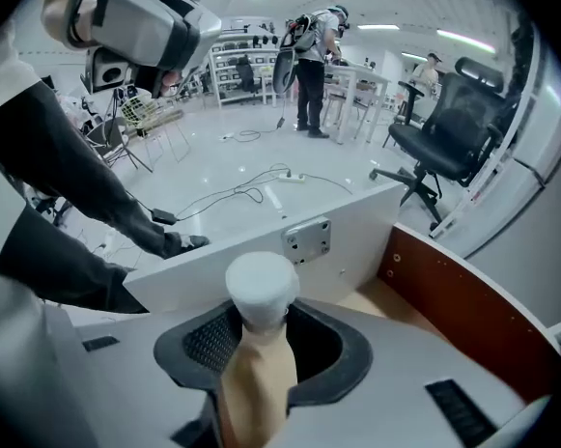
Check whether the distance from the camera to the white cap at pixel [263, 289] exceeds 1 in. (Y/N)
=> Y
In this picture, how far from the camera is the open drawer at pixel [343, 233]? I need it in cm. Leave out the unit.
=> 13.8
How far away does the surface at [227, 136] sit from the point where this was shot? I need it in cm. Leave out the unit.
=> 153.1
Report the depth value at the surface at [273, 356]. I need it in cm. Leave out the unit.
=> 13.7
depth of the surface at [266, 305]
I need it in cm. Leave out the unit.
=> 7.4
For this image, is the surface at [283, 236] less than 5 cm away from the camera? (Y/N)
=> N
